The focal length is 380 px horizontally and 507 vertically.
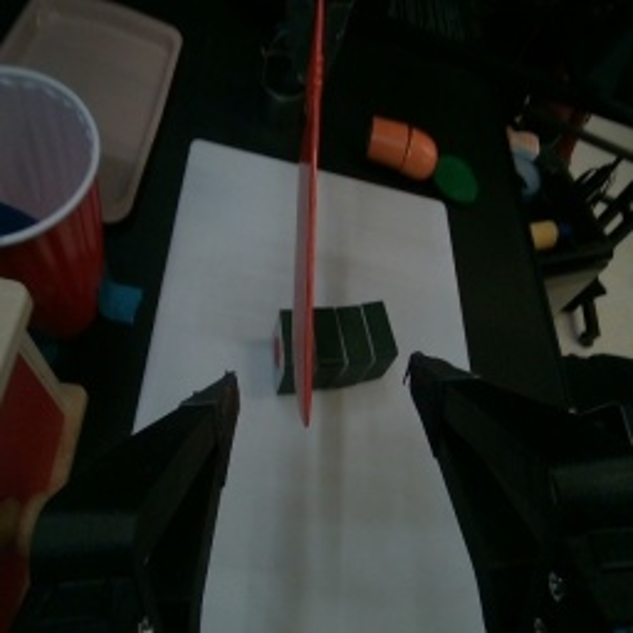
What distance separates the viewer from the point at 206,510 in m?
0.113

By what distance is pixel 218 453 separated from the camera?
0.124 metres

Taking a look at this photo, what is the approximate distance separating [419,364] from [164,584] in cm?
9.4

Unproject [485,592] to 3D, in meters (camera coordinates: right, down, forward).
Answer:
(0.044, 0.054, 0.098)

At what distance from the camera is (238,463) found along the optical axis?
0.875 feet

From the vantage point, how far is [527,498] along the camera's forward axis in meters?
0.074

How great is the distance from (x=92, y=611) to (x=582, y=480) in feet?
0.300

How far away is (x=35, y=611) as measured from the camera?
7.0 cm

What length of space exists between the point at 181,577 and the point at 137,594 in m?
0.028

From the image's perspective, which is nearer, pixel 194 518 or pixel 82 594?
pixel 82 594

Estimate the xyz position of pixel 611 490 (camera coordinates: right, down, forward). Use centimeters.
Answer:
(5.4, 2.4, 6.9)

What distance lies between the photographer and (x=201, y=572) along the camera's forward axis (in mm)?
107

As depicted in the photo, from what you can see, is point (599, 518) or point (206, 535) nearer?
point (599, 518)

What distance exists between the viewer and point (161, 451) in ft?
0.302

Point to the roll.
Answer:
(335, 347)

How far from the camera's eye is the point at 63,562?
73mm
